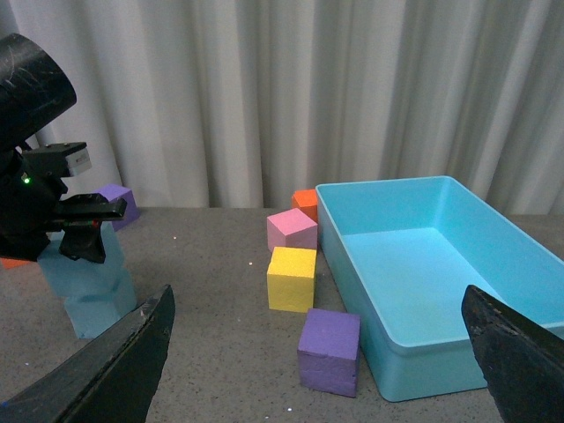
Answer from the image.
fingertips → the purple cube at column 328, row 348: 265 millimeters.
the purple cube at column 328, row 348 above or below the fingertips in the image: Below.
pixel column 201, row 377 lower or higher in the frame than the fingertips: Lower.
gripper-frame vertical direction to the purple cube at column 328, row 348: Down.
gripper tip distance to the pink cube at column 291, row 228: 423 millimeters.
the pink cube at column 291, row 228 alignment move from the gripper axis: Right by 4 millimeters, down by 209 millimeters.
